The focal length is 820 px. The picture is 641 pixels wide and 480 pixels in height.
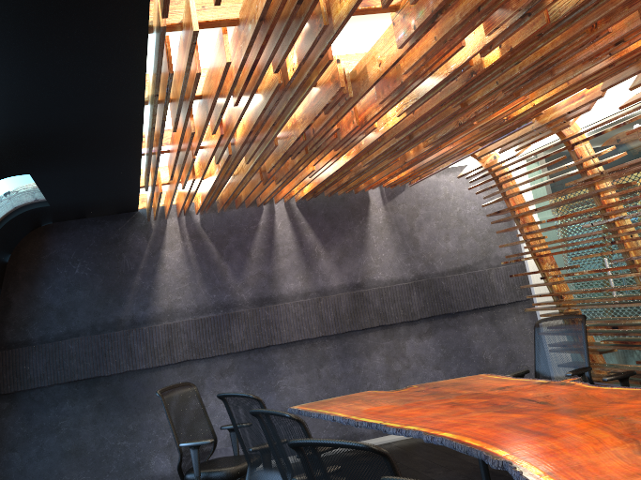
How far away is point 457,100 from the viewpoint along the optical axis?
5810 mm

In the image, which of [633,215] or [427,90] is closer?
[427,90]

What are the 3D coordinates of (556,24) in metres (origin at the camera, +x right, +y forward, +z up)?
(1.28, 4.35, 1.15)

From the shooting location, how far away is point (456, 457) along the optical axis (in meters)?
8.81

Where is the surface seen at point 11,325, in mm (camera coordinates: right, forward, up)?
(-3447, 9498, -938)

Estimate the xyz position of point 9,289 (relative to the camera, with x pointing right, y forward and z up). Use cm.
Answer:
(-351, 953, -54)

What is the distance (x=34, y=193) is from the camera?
809 centimetres

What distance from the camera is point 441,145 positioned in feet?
26.2

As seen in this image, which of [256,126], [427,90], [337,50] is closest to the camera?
[427,90]

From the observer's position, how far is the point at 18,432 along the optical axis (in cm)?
943

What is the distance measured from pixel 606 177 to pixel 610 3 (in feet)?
9.94

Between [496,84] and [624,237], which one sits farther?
[624,237]

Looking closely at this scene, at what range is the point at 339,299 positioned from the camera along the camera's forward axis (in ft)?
33.8

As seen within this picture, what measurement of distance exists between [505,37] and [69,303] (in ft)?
22.3

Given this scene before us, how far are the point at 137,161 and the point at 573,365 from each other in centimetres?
416

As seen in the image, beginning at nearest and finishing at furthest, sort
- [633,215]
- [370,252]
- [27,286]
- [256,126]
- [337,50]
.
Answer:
[256,126] → [337,50] → [633,215] → [27,286] → [370,252]

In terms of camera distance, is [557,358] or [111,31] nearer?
[111,31]

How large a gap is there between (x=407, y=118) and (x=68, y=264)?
5.02m

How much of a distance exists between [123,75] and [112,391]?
19.9 ft

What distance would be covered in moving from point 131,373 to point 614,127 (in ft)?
19.6

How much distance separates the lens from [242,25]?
3820 mm

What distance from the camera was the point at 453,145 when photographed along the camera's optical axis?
8.06m

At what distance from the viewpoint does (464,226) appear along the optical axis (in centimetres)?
1078
